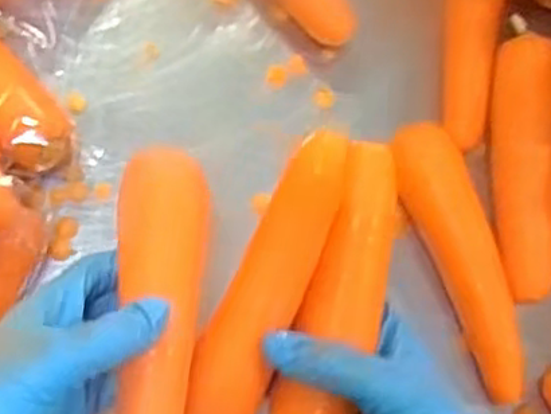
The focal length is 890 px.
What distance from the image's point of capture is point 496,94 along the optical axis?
583 mm

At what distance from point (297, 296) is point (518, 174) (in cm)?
21.2

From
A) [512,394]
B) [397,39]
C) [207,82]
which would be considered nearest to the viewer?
[512,394]

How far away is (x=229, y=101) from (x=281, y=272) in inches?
8.35

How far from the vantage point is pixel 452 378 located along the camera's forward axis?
1.860 feet

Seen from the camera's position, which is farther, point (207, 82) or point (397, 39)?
point (397, 39)

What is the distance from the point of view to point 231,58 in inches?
23.76

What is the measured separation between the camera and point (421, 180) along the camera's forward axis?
0.557 m

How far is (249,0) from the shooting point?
0.619m

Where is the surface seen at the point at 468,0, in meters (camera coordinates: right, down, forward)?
(0.122, -0.131, 0.591)

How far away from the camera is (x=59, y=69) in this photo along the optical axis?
581 millimetres

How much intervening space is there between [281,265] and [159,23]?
0.268 meters

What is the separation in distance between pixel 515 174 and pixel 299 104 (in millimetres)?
147

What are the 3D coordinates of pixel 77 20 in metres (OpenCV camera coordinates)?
(-0.134, -0.125, 0.597)

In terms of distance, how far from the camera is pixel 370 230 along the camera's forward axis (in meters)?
0.432

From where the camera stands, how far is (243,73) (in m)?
0.604

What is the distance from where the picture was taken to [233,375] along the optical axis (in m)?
0.422

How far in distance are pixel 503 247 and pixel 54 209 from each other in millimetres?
281

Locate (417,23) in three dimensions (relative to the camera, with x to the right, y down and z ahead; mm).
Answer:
(107, -140, 705)

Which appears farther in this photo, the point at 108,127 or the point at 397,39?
the point at 397,39

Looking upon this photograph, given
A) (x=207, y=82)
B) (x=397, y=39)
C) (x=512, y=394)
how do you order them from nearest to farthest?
(x=512, y=394) < (x=207, y=82) < (x=397, y=39)

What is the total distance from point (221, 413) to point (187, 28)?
0.302 metres
